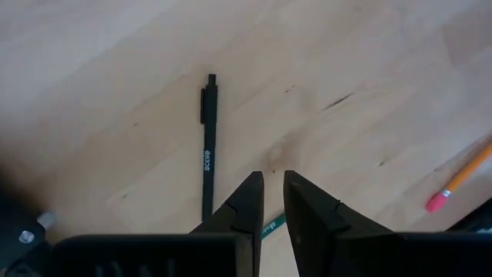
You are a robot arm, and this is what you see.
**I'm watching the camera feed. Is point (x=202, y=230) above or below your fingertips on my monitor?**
In the photo, point (x=202, y=230) is below the fingertips.

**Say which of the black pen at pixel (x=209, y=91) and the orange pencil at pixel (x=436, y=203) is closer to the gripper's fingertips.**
Weighing the black pen at pixel (x=209, y=91) against the orange pencil at pixel (x=436, y=203), the one closer to the hand is the black pen.

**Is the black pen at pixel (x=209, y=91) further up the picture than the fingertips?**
Yes.

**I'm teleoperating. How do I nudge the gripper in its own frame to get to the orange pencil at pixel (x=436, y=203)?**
The TCP reaches the orange pencil at pixel (x=436, y=203) after a tool-frame translation of 8.3 inches to the right, 4.4 inches down and 6.0 inches forward.

